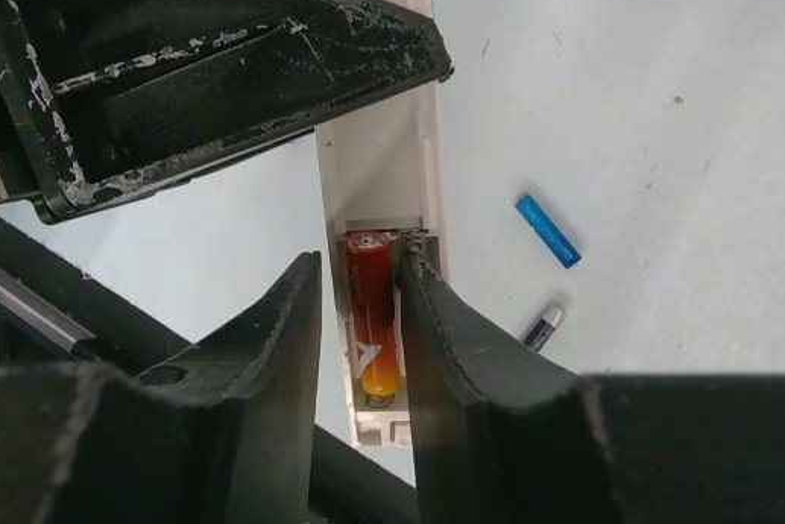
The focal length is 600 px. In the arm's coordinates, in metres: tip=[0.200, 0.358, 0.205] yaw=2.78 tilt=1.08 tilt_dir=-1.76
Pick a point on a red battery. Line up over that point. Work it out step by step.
Red battery: at (366, 249)
Spot straight below the gripper: (360, 266)
Offset right in the image ≈ 0.005 m
Offset up in the image ≈ 0.003 m
Image right, in the arm's axes = (cos(yaw), sin(yaw)) = (cos(2.78), sin(2.78)) = (-0.935, 0.354)
Image up, in the arm's axes = (-sin(yaw), cos(yaw)) = (-0.354, -0.935)
Move = offset right · image right + offset up · image up = 0.005 · (-0.935, 0.354) + 0.003 · (-0.354, -0.935) = (-0.006, -0.001) m
New position = tip + move = (0.200, 0.358) + (-0.006, -0.001) = (0.194, 0.357) m
Distance to move = √((-0.006)² + (-0.001)²) = 0.006 m
Lined up already (within 0.02 m)? 0.006 < 0.02, so yes
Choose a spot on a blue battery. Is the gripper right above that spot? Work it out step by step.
Blue battery: at (529, 207)
Spot straight below the gripper: (360, 266)
Offset right in the image ≈ 0.033 m
Offset up in the image ≈ 0.038 m
Image right, in the arm's axes = (cos(yaw), sin(yaw)) = (cos(2.78), sin(2.78)) = (-0.935, 0.354)
Image up, in the arm's axes = (-sin(yaw), cos(yaw)) = (-0.354, -0.935)
Move = offset right · image right + offset up · image up = 0.033 · (-0.935, 0.354) + 0.038 · (-0.354, -0.935) = (-0.044, -0.024) m
New position = tip + move = (0.200, 0.358) + (-0.044, -0.024) = (0.156, 0.334) m
Distance to move = √((-0.044)² + (-0.024)²) = 0.050 m
Lined up (within 0.02 m)? 0.050 ≥ 0.02, so no
